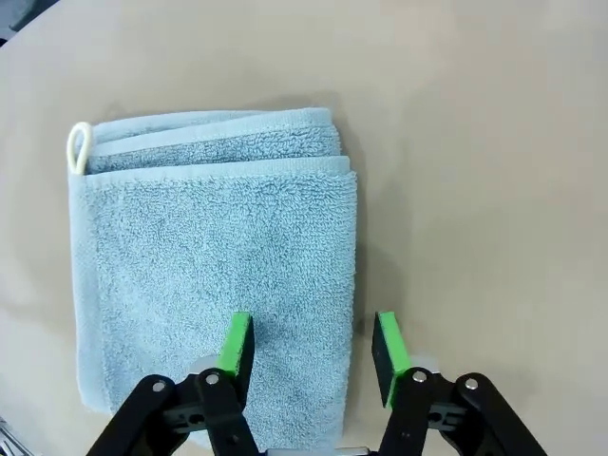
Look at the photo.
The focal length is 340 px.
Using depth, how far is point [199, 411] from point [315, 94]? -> roughly 13.0 centimetres
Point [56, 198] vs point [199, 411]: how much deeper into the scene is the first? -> roughly 11.8 centimetres
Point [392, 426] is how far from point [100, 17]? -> roughly 26.5 centimetres
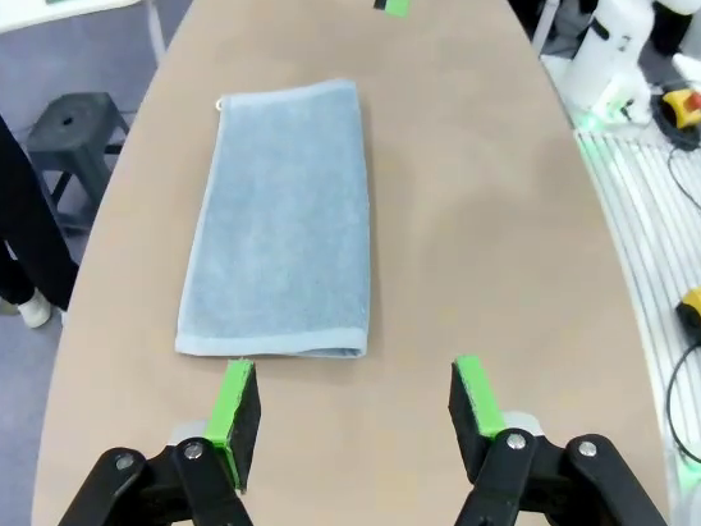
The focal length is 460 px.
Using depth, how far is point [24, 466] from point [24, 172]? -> roughly 89.6 centimetres
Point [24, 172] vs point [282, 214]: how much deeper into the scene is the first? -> roughly 34.3 centimetres
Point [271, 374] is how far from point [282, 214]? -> roughly 17.0 centimetres
